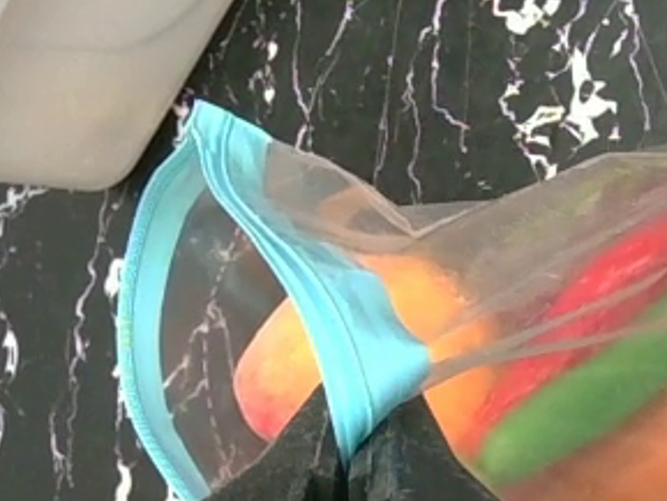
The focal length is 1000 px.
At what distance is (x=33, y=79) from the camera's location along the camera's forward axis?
43.2cm

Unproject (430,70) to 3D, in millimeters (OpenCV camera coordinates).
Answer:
(44, -80, 445)

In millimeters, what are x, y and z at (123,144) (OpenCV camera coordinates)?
(-102, -52, 506)

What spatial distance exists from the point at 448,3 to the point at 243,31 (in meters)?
0.116

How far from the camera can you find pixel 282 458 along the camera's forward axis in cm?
11.8

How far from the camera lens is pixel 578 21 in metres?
0.408

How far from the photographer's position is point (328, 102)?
474 millimetres

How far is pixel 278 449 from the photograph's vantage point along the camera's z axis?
0.397 ft

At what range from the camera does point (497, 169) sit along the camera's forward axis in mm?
419

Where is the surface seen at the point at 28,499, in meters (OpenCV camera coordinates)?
(-0.165, 0.136, 0.556)

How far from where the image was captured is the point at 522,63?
420 mm

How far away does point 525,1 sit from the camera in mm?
423

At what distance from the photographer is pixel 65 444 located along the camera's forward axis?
54.5cm
